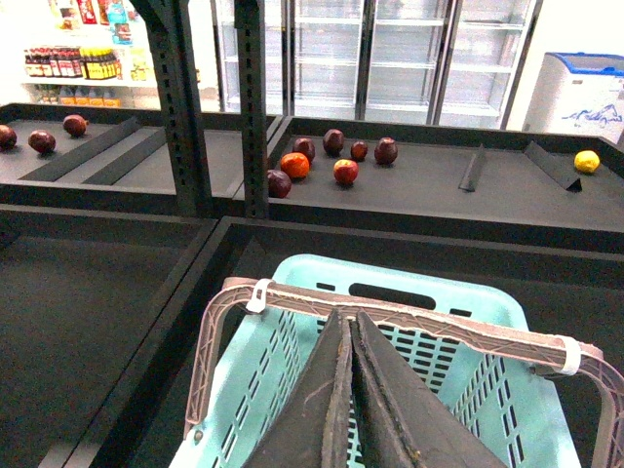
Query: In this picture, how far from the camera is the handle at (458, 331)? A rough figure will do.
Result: 250 millimetres
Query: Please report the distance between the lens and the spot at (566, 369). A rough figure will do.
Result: 236 millimetres
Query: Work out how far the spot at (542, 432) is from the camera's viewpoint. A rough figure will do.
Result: 313 millimetres
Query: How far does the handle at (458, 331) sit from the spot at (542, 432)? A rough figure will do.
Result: 148 millimetres
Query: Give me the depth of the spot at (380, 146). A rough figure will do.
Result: 1377 millimetres
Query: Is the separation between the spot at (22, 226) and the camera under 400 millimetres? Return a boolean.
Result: false
